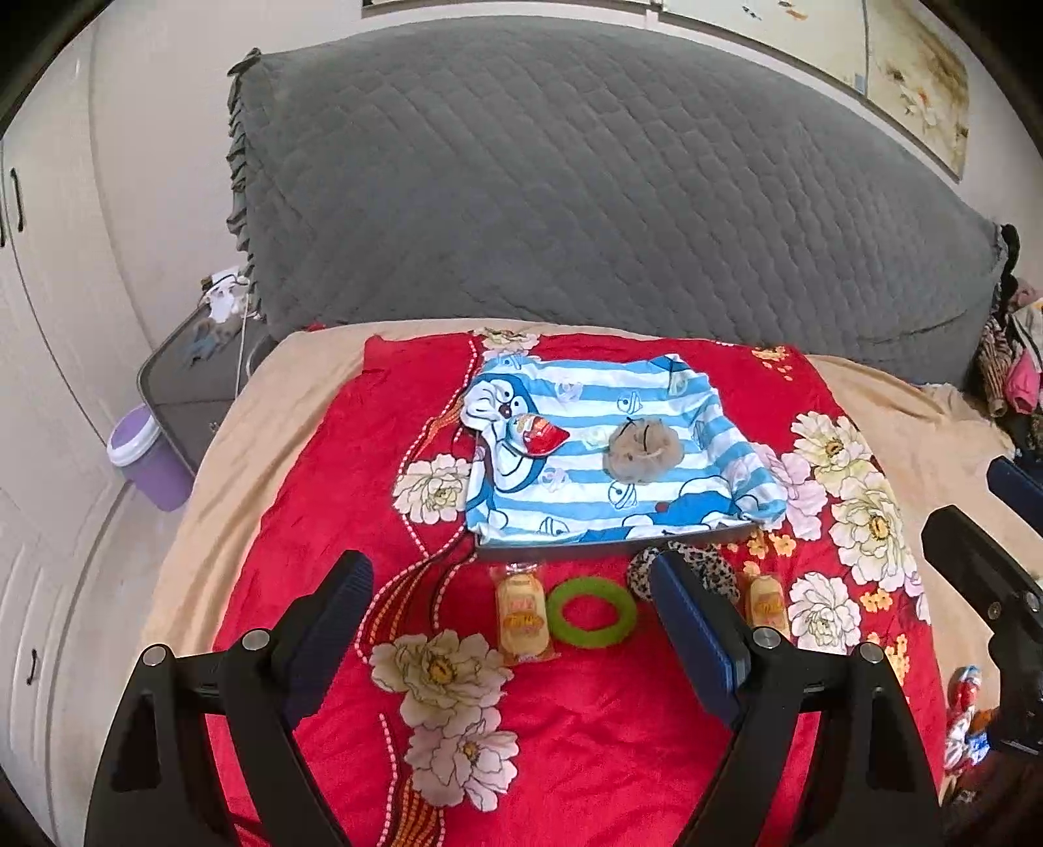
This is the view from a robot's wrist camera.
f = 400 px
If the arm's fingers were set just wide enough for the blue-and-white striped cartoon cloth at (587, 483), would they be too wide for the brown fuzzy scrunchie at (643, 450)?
Yes
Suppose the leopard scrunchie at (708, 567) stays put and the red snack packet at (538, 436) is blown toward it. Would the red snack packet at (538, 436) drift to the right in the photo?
Yes
